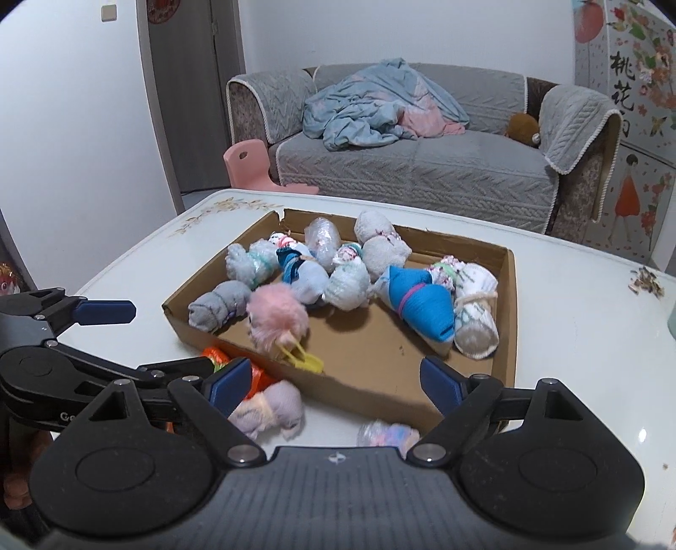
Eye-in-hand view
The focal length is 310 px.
between the cardboard tray at (509, 296) and the surface at (423, 80) which is further from camera
Reply in plain English.
The more distant is the surface at (423, 80).

Along the viewing direction, how far away is the pink fluffy toy at (277, 317)? Reply in plain English.
Roughly 10 inches.

How far from the pink fluffy toy at (277, 317) is the cardboard tray at (509, 296)? Reply in plain English.
~8 inches

Could you estimate how far the surface at (281, 171) is from the camera? Reply in plain English.
About 51 inches from the camera.

